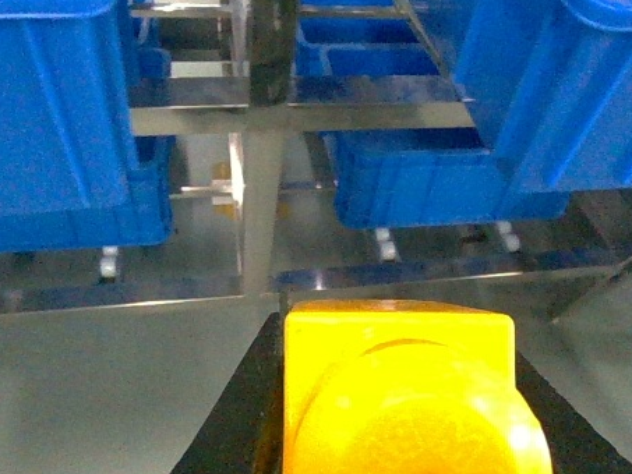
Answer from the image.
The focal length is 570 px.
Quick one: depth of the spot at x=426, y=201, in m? 0.906 meters.
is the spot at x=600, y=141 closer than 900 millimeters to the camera Yes.
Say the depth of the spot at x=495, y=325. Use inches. 3.0 inches.
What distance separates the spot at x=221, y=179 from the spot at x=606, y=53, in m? 0.983 meters.
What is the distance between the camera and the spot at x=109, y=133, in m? 0.339 meters.
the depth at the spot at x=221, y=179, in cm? 124.3 centimeters.
